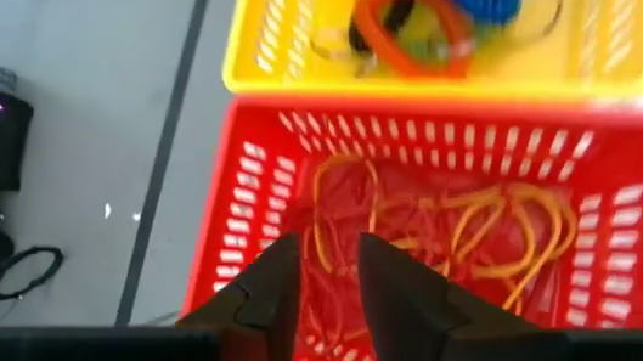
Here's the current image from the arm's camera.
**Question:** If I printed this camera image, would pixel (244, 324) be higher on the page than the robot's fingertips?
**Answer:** No

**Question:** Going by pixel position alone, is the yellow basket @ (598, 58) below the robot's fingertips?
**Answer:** No

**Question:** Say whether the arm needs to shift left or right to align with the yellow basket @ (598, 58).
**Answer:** Right

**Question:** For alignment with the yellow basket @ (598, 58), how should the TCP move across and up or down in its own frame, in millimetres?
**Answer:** 106 millimetres right, 50 millimetres up

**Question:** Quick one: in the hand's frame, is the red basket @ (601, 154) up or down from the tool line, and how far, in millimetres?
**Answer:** 20 millimetres up

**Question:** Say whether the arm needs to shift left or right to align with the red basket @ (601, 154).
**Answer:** Right

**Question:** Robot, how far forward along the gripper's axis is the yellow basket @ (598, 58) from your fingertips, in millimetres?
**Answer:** Around 61 millimetres

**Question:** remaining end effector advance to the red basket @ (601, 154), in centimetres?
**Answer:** Around 2.9 centimetres

